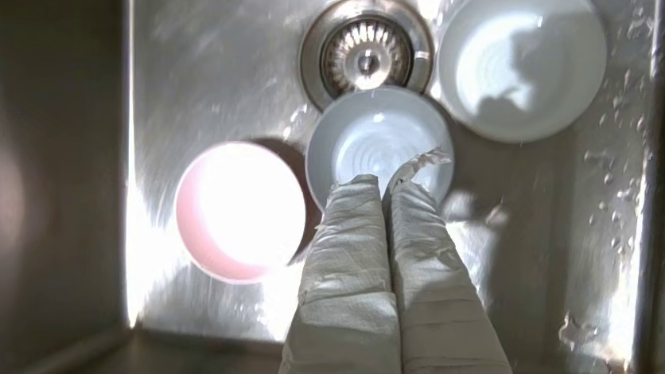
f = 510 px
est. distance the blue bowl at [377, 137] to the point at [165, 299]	26cm
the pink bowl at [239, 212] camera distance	49cm
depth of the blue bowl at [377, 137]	45cm
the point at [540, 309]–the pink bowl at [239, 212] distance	28cm
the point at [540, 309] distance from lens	44cm
